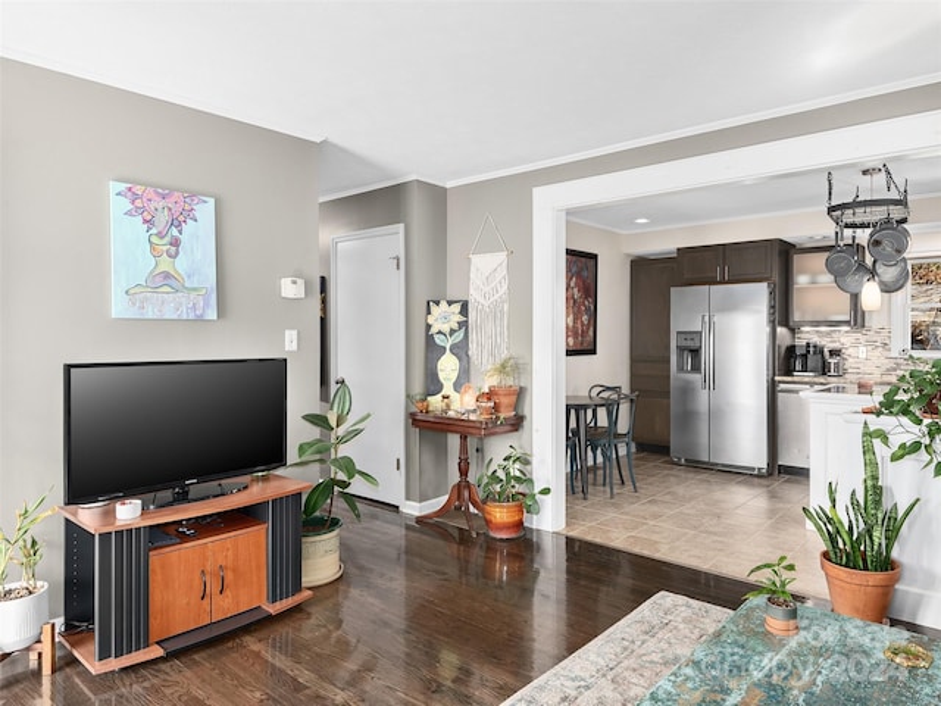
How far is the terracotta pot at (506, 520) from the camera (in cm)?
421.9
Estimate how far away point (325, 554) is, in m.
3.408
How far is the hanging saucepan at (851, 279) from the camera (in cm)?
442.2
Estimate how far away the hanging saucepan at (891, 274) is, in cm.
439.1
